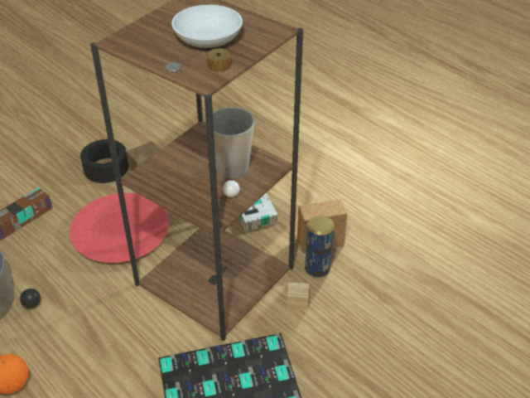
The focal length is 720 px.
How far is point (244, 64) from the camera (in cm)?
105.4
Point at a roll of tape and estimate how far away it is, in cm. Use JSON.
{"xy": [100, 153], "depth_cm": 175.4}
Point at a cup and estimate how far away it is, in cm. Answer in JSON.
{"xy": [233, 146], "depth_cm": 122.8}
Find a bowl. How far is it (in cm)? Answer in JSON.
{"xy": [207, 25], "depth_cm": 112.6}
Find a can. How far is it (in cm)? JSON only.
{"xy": [319, 246], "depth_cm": 141.9}
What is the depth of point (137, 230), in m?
1.582
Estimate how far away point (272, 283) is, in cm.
146.9
